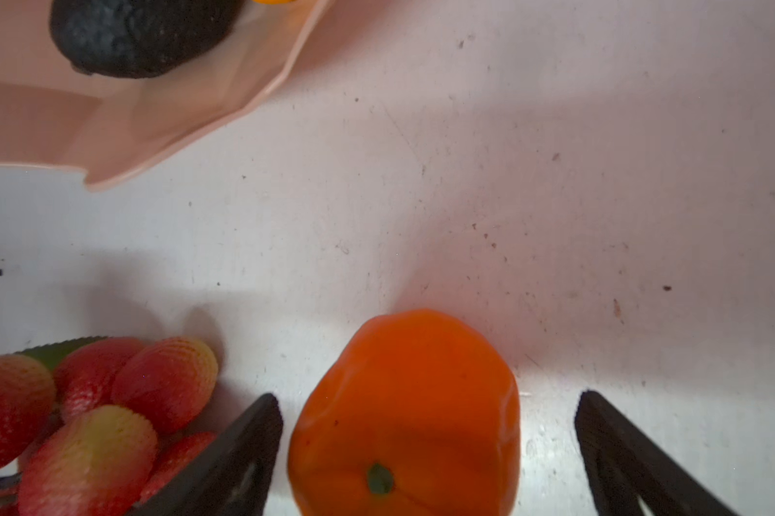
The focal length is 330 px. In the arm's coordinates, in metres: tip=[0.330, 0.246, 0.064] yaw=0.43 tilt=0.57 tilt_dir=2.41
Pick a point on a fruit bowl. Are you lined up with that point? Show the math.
Fruit bowl: pixel (58, 118)
Where the gripper would land: (422, 410)
Offset right in the image: about -0.167 m
Offset up in the image: about 0.096 m
Image right, in the arm's axes = (cos(yaw), sin(yaw)) = (cos(0.43), sin(0.43)) = (0.909, 0.417)
Image up, in the arm's axes = (-sin(yaw), cos(yaw)) = (-0.417, 0.909)
Move = offset right * image right + offset up * image up = -0.167 * (0.909, 0.417) + 0.096 * (-0.417, 0.909) = (-0.192, 0.018) m
New position = tip + move = (0.330, 0.246) + (-0.192, 0.018) = (0.138, 0.264) m
Distance to move = sqrt((-0.192)^2 + 0.018^2) = 0.193 m
Lined up (within 0.02 m)? 0.193 >= 0.02, so no
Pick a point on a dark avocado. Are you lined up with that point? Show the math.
Dark avocado: pixel (145, 1)
Where the gripper would land: (422, 410)
Offset right in the image: about -0.119 m
Offset up in the image: about 0.139 m
Image right, in the arm's axes = (cos(yaw), sin(yaw)) = (cos(0.43), sin(0.43)) = (0.909, 0.417)
Image up, in the arm's axes = (-sin(yaw), cos(yaw)) = (-0.417, 0.909)
Move = offset right * image right + offset up * image up = -0.119 * (0.909, 0.417) + 0.139 * (-0.417, 0.909) = (-0.166, 0.077) m
New position = tip + move = (0.330, 0.246) + (-0.166, 0.077) = (0.164, 0.323) m
Distance to move = sqrt((-0.166)^2 + 0.077^2) = 0.183 m
Lined up (within 0.02 m)? 0.183 >= 0.02, so no
